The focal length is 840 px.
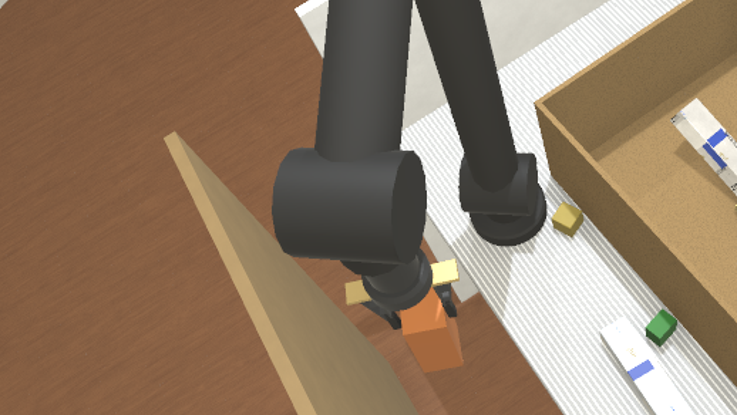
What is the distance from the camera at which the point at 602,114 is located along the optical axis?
1.332 m

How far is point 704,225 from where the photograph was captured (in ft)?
4.208

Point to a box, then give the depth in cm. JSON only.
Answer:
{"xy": [724, 155], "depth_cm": 124.6}

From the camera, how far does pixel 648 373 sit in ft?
3.848

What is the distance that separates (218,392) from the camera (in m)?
2.398

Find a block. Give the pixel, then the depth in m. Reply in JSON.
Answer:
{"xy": [431, 334], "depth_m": 0.941}

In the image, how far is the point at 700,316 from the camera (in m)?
1.112

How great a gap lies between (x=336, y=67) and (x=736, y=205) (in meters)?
0.809

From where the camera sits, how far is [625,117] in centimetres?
137.6

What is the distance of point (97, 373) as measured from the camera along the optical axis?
2548 mm

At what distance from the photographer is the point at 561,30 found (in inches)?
63.40

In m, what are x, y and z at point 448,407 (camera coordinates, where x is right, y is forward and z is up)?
(0.209, 2.176, -0.516)

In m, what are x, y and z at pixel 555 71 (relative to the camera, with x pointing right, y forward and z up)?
(0.340, 1.503, 0.246)
